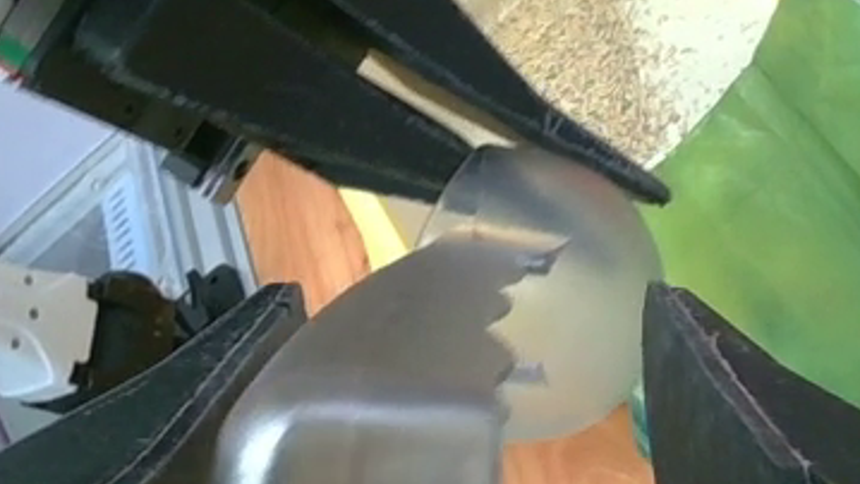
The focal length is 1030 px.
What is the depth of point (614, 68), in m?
0.619
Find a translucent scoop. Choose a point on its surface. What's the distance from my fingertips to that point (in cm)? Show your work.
Where the fingertips would meet: pixel (469, 304), depth ≈ 14.9 cm
Translucent scoop: pixel (523, 200), depth ≈ 19.5 cm
Forward = object depth - fingertip depth = 19.5 - 14.9 = 4.6 cm
Right of the fingertips ≈ 1.0 cm
Down from the fingertips ≈ -1.4 cm
Straight-line distance = √(forward² + right² + down²) = √(4.6² + 1.0² + (-1.4)²) = 4.9 cm
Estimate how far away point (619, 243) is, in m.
0.197
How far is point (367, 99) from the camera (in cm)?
18.8
